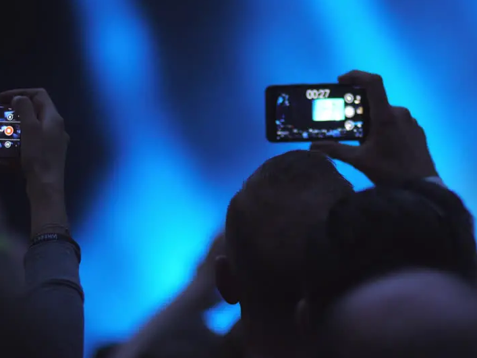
Query: Based on this photo, what's the distance between the bracelet with white text located at (57,239) and the person in crowd located at (271,286)?
Result: 10.5 inches
Query: Let me know the depth of the person in crowd located at (271,286).
Result: 42.1 inches
